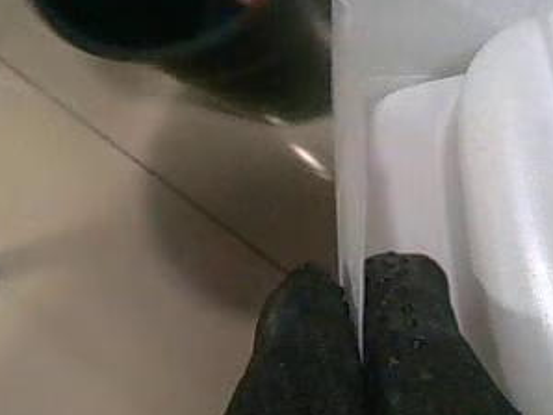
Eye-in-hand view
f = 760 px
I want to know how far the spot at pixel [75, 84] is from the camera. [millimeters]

895mm

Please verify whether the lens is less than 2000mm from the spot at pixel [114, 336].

yes

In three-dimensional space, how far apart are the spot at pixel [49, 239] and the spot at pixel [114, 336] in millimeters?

141mm

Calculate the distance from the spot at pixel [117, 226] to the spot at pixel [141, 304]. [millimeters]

93mm

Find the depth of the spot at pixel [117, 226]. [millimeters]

858mm

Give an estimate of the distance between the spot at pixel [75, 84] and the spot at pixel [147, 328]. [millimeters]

301mm

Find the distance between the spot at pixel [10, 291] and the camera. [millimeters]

894mm

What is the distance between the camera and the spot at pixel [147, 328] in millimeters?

833mm

